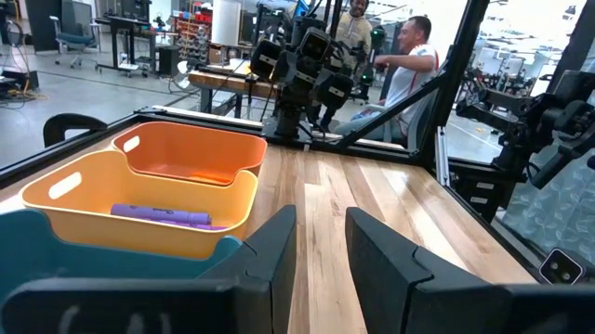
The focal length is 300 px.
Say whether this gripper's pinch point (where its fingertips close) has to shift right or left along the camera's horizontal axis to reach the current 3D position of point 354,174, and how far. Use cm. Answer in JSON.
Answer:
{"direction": "right", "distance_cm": 10.9}

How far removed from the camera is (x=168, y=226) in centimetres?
26.1

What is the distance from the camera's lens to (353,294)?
1.089ft

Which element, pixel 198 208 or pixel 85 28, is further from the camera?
pixel 85 28

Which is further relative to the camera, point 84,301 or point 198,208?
point 198,208

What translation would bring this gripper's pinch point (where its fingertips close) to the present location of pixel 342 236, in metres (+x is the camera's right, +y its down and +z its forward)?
(0.051, 0.078, 0.327)

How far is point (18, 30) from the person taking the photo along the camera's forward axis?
3.237 m

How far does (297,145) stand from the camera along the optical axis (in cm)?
75.8

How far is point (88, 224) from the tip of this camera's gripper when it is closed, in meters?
0.250

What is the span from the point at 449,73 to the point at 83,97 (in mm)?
3466

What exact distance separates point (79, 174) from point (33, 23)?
4594mm

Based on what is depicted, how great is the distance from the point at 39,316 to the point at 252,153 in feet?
1.672

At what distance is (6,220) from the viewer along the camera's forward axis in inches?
9.38

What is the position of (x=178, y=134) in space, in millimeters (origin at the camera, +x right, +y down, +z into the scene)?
(-217, -64, 538)

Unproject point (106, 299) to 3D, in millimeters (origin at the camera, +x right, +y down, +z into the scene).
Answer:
(-22, 15, 34)

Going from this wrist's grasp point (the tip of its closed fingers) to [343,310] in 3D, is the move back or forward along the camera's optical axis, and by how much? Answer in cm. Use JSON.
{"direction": "forward", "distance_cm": 19.9}

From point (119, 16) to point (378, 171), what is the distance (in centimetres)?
441.2

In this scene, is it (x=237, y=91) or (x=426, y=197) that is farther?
(x=237, y=91)

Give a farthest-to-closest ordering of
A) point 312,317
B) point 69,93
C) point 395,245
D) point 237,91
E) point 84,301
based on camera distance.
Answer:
point 69,93
point 237,91
point 312,317
point 395,245
point 84,301

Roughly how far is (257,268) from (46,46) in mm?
5079

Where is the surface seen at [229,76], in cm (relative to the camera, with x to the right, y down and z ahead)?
(-30.2, -39.6, 127.8)

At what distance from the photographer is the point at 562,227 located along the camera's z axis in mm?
1531

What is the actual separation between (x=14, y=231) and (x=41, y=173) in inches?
10.48

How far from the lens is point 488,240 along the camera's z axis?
49.3cm

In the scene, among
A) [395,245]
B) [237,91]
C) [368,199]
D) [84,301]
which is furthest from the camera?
[237,91]

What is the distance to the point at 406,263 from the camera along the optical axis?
0.213 feet

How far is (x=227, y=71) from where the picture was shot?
1.314 meters
